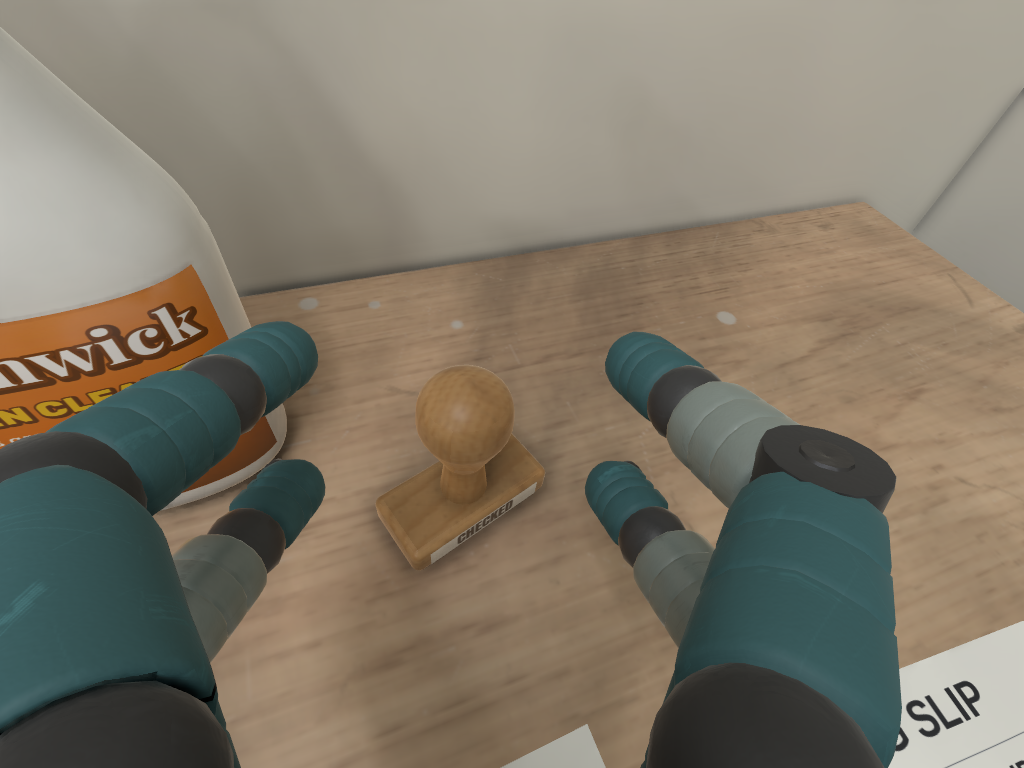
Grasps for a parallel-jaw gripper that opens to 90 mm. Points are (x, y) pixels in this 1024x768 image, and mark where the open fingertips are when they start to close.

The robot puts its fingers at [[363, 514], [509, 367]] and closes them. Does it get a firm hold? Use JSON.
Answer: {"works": true}

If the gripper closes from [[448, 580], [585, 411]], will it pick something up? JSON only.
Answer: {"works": false, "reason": "slips"}

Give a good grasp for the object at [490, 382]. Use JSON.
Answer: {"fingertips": [[384, 444], [540, 446]]}

